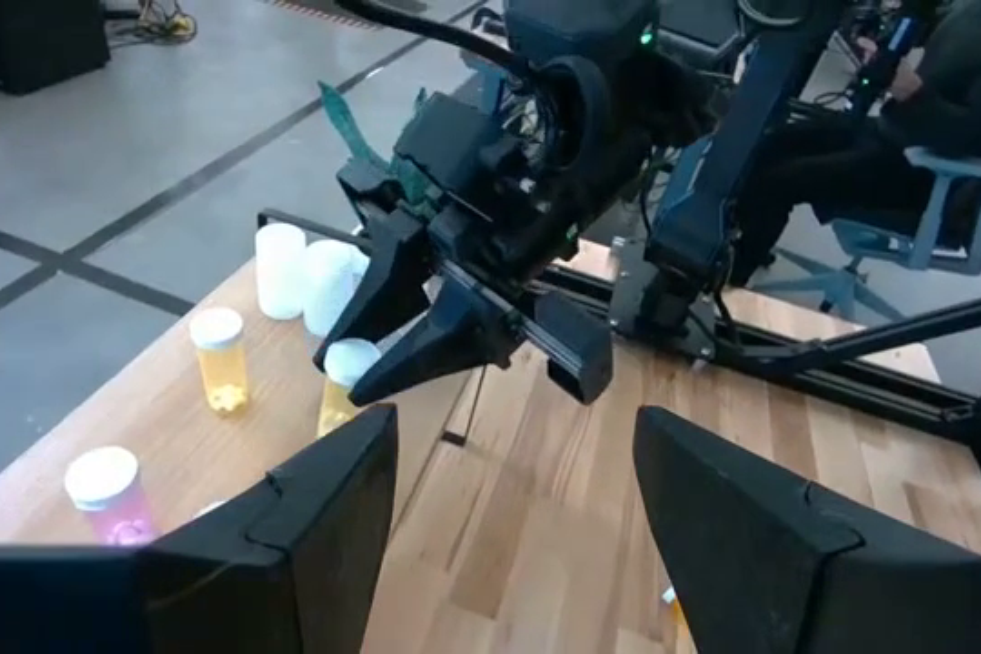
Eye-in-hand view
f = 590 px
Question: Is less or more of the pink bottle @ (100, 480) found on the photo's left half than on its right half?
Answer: more

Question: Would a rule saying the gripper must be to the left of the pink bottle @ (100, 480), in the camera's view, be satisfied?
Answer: no

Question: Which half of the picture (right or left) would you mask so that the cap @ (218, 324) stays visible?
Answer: right

